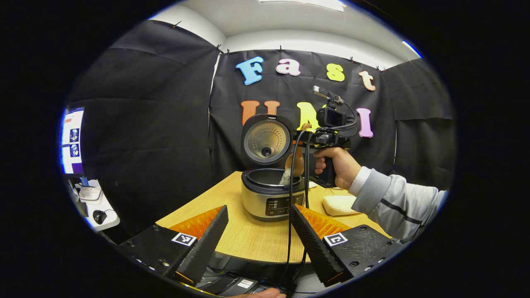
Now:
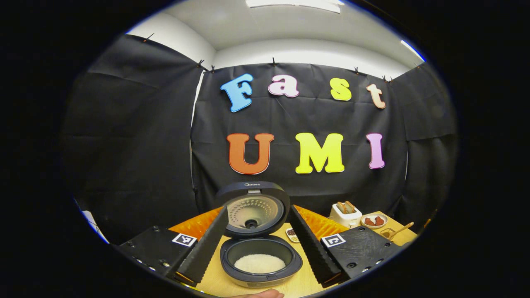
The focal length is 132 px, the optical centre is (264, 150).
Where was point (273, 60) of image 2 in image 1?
[280, 47]
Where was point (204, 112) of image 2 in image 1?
[221, 84]
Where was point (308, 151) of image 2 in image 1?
[307, 116]
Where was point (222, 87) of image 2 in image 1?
[237, 65]
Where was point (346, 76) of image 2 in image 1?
[341, 63]
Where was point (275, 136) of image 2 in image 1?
[280, 103]
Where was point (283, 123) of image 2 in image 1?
[287, 95]
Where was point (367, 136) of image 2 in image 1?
[357, 110]
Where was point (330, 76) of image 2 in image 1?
[327, 62]
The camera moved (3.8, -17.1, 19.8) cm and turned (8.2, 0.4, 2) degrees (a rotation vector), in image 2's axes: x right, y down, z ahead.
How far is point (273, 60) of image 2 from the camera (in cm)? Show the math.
Same point in image 1: (280, 47)
Lens distortion: too large to triangulate
Depth by eye ≈ 82.3 cm
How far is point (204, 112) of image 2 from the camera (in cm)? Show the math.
Same point in image 1: (221, 84)
Lens distortion: too large to triangulate
Depth by eye ≈ 84.4 cm
